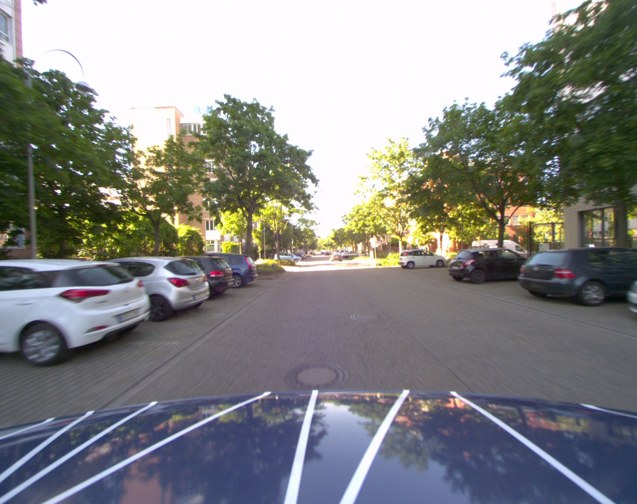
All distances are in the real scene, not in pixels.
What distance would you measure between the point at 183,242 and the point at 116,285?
107 ft

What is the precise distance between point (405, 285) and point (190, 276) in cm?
948

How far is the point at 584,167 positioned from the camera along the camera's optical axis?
802cm

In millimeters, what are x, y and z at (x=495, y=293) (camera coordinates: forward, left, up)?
(10065, -6573, -1554)

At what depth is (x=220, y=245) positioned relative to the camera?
48.5 metres

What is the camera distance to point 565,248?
1952 cm

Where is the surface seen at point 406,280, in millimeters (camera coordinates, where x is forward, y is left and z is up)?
(15290, -4966, -1589)

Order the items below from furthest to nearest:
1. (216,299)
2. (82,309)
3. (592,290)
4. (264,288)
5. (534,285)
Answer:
1. (264,288)
2. (216,299)
3. (534,285)
4. (592,290)
5. (82,309)

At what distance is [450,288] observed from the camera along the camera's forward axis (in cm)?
1152

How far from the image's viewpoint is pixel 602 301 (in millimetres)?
6567

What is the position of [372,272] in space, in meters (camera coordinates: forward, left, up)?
(20.85, -4.12, -1.61)

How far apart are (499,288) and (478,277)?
85 cm

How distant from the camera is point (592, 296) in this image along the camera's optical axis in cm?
660

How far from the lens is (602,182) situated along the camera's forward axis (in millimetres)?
7714

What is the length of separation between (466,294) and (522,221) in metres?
49.3

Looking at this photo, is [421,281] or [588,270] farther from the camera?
[421,281]

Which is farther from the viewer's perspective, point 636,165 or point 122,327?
point 636,165

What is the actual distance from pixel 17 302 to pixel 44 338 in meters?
0.70

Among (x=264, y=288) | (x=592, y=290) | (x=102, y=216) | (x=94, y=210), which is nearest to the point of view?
(x=592, y=290)

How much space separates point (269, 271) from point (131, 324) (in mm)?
14179

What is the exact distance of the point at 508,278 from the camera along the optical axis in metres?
11.2

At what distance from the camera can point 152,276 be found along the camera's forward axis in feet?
20.3

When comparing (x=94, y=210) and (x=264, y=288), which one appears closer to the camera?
(x=264, y=288)
